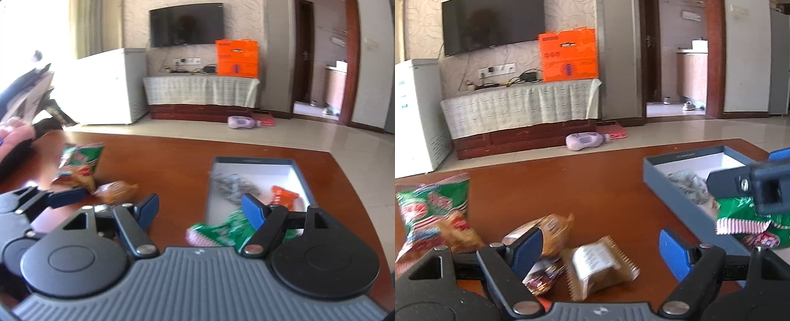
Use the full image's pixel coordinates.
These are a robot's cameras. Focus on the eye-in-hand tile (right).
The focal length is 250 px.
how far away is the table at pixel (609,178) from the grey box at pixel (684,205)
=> Approximately 17 centimeters.
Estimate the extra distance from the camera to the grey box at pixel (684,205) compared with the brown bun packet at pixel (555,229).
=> Approximately 4 centimeters.
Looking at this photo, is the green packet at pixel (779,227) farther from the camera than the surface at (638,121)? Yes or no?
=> No.
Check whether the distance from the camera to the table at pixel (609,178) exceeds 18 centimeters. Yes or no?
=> Yes.
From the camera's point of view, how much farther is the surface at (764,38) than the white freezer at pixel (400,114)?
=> Approximately 91 centimeters.
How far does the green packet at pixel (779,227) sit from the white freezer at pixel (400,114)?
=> Approximately 206 centimeters.
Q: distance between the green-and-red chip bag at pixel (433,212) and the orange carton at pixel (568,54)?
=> Approximately 170 centimeters.
